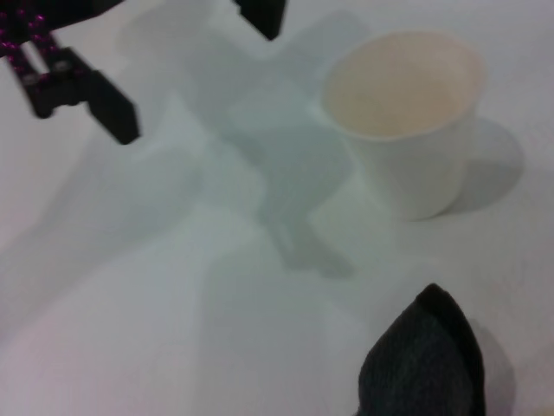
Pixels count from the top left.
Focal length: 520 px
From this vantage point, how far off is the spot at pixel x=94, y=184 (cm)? 40.4
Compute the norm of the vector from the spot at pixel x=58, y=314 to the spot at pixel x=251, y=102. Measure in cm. 20.0
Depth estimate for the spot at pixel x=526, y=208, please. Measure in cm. 28.8
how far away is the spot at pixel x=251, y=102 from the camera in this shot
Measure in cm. 39.9
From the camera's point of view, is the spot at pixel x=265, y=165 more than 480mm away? no
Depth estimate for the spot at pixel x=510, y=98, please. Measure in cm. 33.1
